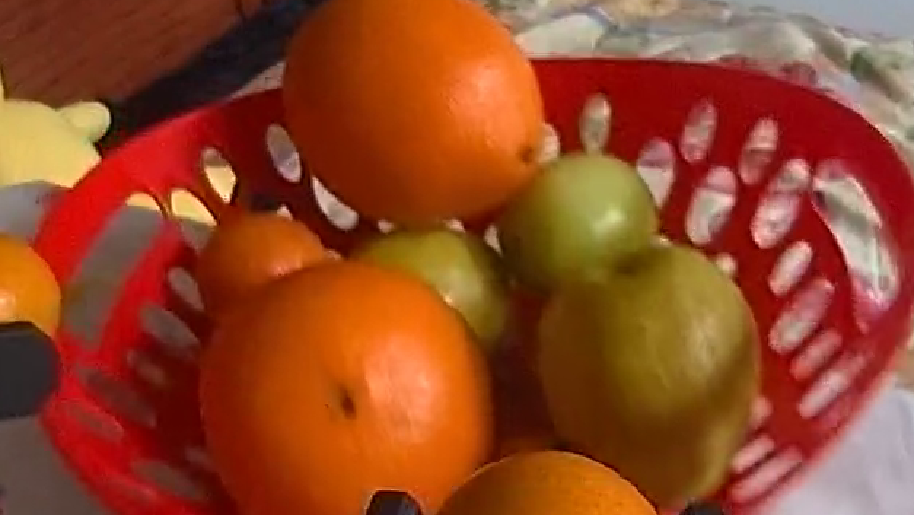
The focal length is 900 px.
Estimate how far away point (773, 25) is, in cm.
111.8
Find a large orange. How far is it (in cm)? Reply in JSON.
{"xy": [410, 98], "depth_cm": 25.9}
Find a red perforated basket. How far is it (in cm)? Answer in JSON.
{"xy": [767, 171], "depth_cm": 28.8}
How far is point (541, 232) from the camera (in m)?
0.285
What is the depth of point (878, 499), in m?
0.268
